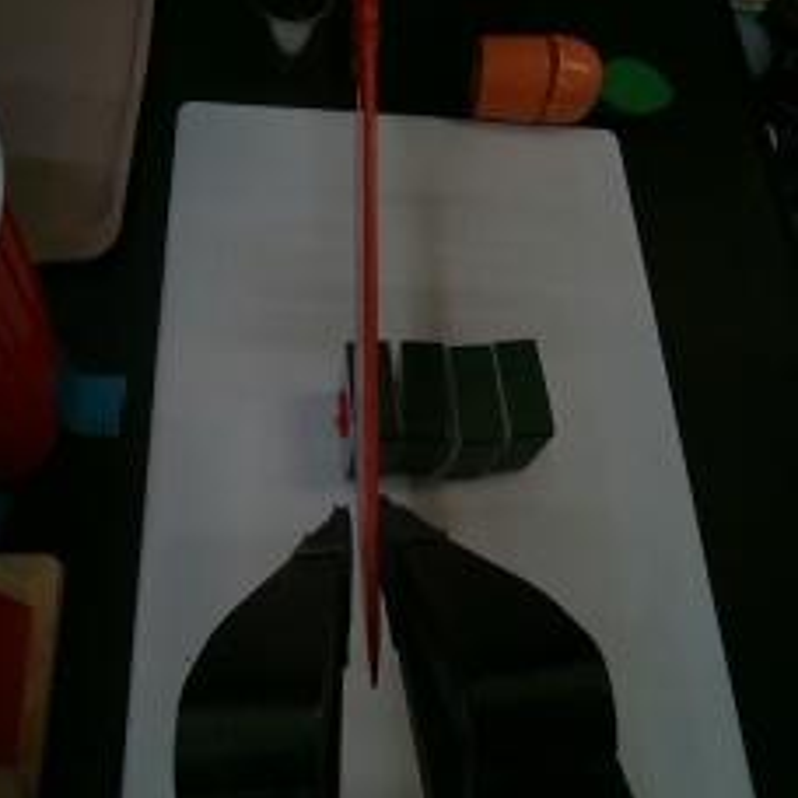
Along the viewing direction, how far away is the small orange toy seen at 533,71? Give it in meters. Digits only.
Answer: 0.313
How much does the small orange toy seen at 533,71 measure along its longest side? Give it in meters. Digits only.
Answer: 0.076
